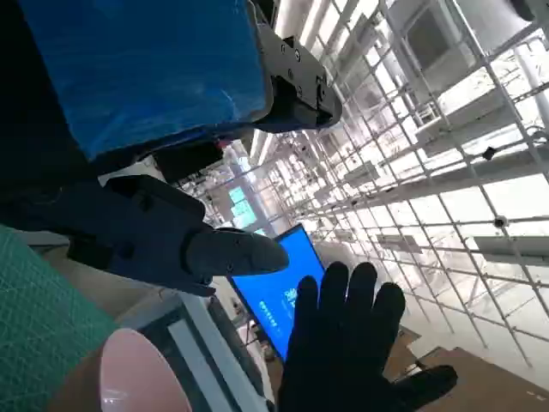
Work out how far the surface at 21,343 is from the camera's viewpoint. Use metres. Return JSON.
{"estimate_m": 0.337}
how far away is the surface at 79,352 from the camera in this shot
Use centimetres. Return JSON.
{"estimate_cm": 42.2}
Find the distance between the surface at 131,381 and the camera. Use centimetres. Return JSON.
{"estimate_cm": 35.4}
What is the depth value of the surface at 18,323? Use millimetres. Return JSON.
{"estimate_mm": 346}
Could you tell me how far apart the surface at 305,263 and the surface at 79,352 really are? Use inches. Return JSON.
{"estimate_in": 37.6}
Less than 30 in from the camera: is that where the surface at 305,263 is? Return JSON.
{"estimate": false}
